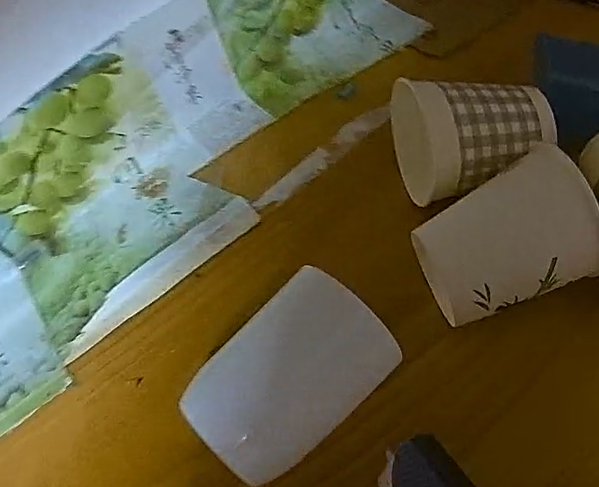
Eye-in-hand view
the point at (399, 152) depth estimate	0.322 meters
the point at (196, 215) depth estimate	0.331 meters
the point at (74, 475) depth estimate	0.255 meters
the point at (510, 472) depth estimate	0.225 meters
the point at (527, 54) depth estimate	0.363 meters
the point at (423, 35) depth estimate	0.386 meters
